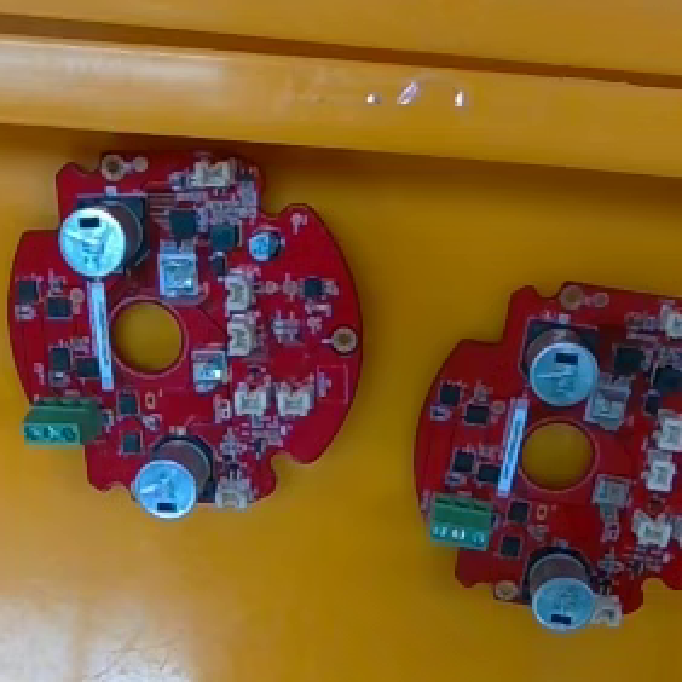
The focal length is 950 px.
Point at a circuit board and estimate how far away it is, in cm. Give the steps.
Pixel: (680, 465)
Opposite edges: (513, 604), (675, 298)
Size in pixels = √((675 − 513)² + (604 − 298)²) = 346 px
True size ≈ 9.4 cm
Depth = focal length × true size / size in pixels = 950 × 9.4 / 346 = 25.8 cm
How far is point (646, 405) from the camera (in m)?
0.24
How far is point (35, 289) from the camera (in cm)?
24.2
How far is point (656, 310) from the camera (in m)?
0.23
